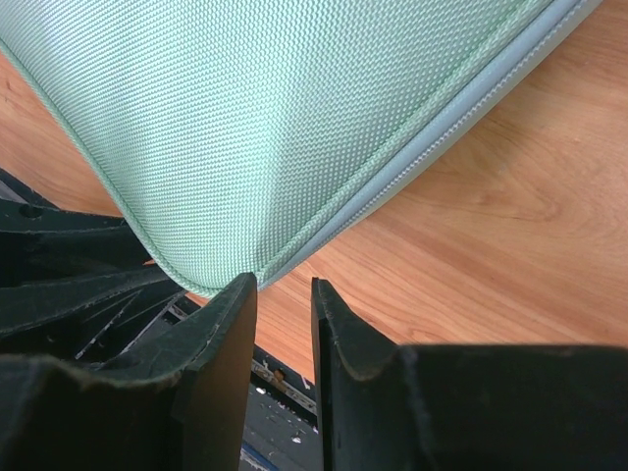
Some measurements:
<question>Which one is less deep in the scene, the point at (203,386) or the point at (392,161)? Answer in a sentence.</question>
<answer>Of the point at (203,386) and the point at (392,161), the shallower in depth is the point at (203,386).</answer>
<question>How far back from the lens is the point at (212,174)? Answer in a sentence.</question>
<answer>The range from the camera to the point at (212,174) is 159 mm.</answer>
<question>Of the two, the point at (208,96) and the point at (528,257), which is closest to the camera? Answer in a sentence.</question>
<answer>When the point at (208,96) and the point at (528,257) are compared by distance to the camera, the closer is the point at (208,96).</answer>
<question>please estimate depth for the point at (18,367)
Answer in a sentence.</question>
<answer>The point at (18,367) appears at a camera distance of 33 mm.</answer>
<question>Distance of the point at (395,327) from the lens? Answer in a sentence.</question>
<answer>The depth at the point at (395,327) is 243 mm.</answer>
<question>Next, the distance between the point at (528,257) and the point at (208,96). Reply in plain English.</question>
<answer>Straight-line distance, the point at (528,257) to the point at (208,96): 159 mm.</answer>
